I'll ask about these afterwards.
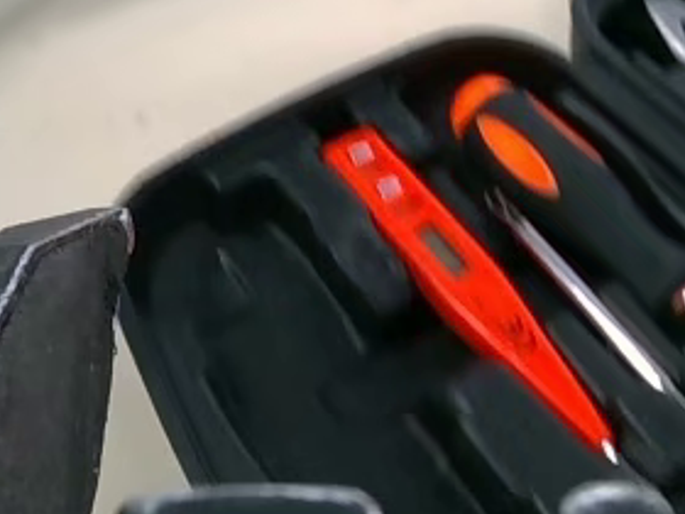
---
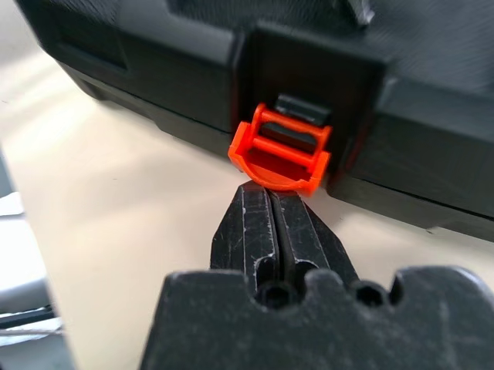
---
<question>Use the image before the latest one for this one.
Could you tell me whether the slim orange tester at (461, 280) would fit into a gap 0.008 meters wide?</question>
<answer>no</answer>
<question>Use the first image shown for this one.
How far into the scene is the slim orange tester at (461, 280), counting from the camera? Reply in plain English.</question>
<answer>I'd say 0.232 meters.</answer>
